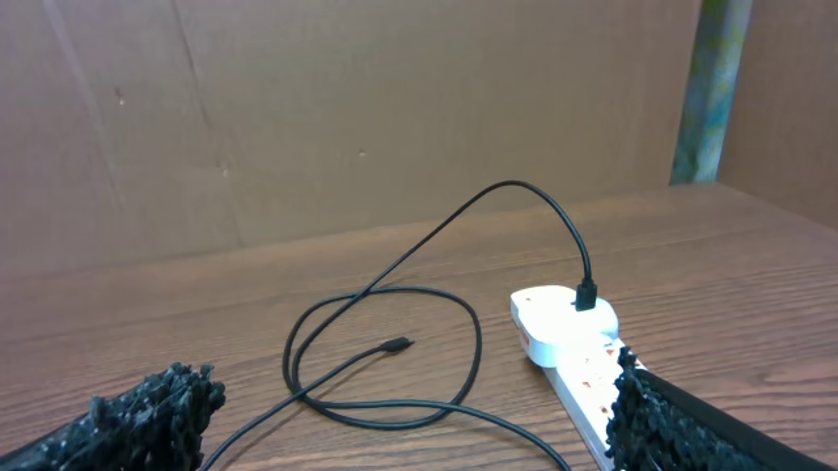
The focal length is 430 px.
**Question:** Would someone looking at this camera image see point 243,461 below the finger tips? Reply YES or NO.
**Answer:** YES

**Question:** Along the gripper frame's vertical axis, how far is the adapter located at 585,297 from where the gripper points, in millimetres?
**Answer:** down by 101 mm

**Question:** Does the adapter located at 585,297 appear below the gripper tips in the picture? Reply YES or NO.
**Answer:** NO

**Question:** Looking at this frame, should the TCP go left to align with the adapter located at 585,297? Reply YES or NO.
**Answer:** NO

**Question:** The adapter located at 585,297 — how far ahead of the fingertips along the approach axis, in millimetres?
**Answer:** 193 mm

